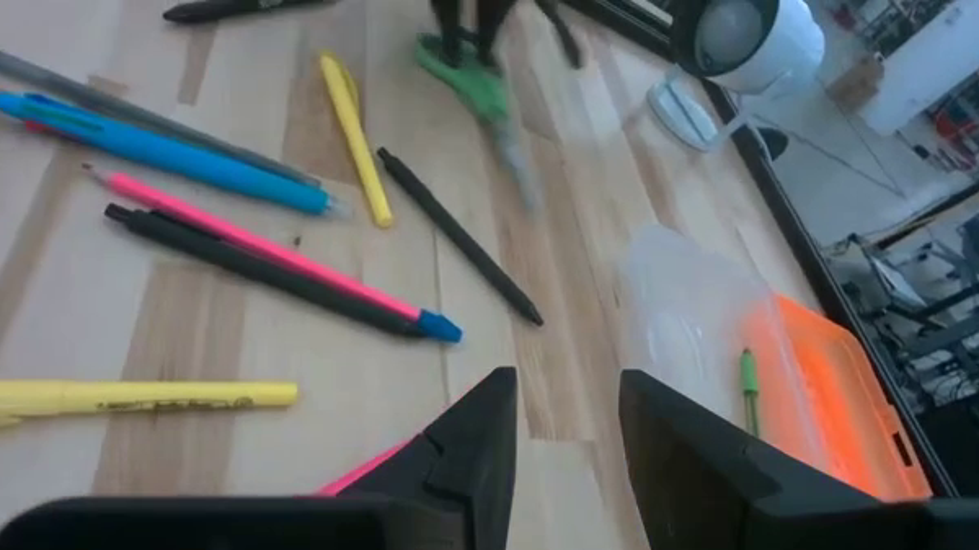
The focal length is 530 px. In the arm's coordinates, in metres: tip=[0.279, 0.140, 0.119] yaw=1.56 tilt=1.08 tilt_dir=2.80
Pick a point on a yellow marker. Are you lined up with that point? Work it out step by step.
Yellow marker: pixel (335, 74)
Spot straight below the gripper: (357, 525)
Offset right in the image ≈ -0.064 m
Offset up in the image ≈ 0.261 m
Image right, in the arm's axes = (cos(yaw), sin(yaw)) = (cos(1.56), sin(1.56)) = (0.011, 1.000)
Image up, in the arm's axes = (-sin(yaw), cos(yaw)) = (-1.000, 0.011)
Move = offset right × image right + offset up × image up = -0.064 × (0.011, 1.000) + 0.261 × (-1.000, 0.011) = (-0.262, -0.061) m
Target = tip + move = (0.279, 0.140) + (-0.262, -0.061) = (0.017, 0.079) m
Distance to move = √((-0.262)² + (-0.061)²) = 0.269 m
Lined up (within 0.02 m)? 0.269 ≥ 0.02, so no
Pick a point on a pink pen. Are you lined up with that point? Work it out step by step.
Pink pen: pixel (441, 328)
Spot straight below the gripper: (357, 525)
Offset right in the image ≈ 0.024 m
Offset up in the image ≈ 0.097 m
Image right, in the arm's axes = (cos(yaw), sin(yaw)) = (cos(1.56), sin(1.56)) = (0.011, 1.000)
Image up, in the arm's axes = (-sin(yaw), cos(yaw)) = (-1.000, 0.011)
Move = offset right × image right + offset up × image up = 0.024 × (0.011, 1.000) + 0.097 × (-1.000, 0.011) = (-0.097, 0.025) m
Target = tip + move = (0.279, 0.140) + (-0.097, 0.025) = (0.182, 0.165) m
Distance to move = √((-0.097)² + 0.025²) = 0.100 m
Lined up (within 0.02 m)? 0.100 ≥ 0.02, so no
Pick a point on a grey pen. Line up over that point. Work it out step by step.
Grey pen: pixel (70, 87)
Spot straight below the gripper: (357, 525)
Offset right in the image ≈ -0.165 m
Offset up in the image ≈ 0.168 m
Image right, in the arm's axes = (cos(yaw), sin(yaw)) = (cos(1.56), sin(1.56)) = (0.011, 1.000)
Image up, in the arm's axes = (-sin(yaw), cos(yaw)) = (-1.000, 0.011)
Move = offset right × image right + offset up × image up = -0.165 × (0.011, 1.000) + 0.168 × (-1.000, 0.011) = (-0.170, -0.163) m
Target = tip + move = (0.279, 0.140) + (-0.170, -0.163) = (0.109, -0.023) m
Distance to move = √((-0.170)² + (-0.163)²) = 0.236 m
Lined up before moving (within 0.02 m)? 0.236 ≥ 0.02, so no
